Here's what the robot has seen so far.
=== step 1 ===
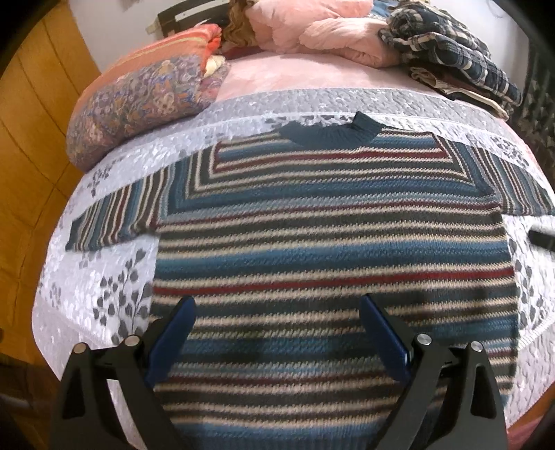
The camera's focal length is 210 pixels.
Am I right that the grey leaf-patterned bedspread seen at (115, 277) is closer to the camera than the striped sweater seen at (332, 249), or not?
no
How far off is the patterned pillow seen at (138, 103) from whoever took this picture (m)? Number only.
0.393
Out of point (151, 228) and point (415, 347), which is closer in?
point (415, 347)
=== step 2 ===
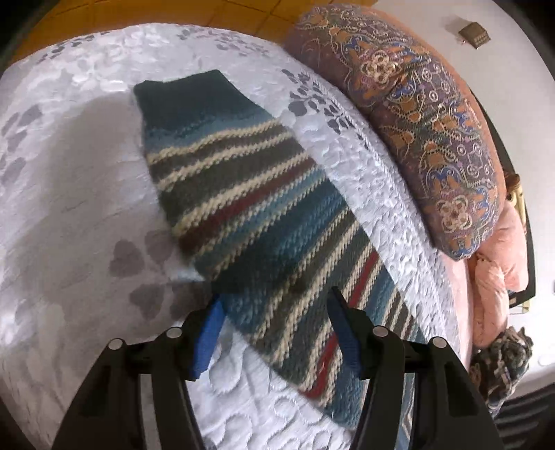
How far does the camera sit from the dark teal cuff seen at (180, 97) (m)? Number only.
0.139
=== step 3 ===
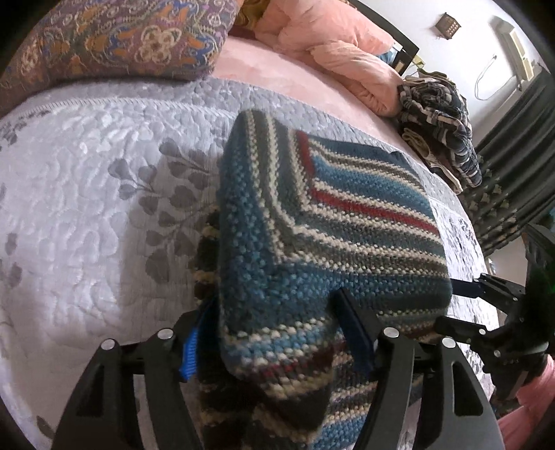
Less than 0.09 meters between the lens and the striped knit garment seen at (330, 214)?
no
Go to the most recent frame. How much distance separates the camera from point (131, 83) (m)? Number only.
0.212
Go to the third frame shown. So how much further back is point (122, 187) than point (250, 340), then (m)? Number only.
0.078
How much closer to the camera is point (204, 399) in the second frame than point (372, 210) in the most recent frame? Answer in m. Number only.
0.063
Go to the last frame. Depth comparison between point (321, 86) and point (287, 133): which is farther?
point (321, 86)
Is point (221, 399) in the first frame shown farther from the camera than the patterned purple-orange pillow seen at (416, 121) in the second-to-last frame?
no
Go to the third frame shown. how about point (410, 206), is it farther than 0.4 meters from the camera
no
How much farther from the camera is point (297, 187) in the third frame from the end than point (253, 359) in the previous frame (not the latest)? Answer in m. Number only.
0.178
